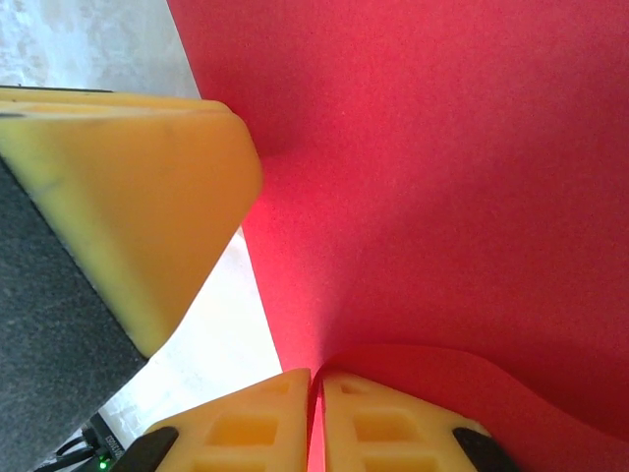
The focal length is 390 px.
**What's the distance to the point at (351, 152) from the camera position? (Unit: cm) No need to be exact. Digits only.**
7

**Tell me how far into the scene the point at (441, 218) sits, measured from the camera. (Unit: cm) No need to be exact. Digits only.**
6

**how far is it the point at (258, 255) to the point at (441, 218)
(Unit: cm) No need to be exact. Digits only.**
5

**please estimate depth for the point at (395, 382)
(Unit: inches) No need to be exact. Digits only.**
3

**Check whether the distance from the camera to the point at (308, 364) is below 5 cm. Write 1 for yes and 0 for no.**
0

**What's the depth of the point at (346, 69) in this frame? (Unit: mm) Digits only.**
64

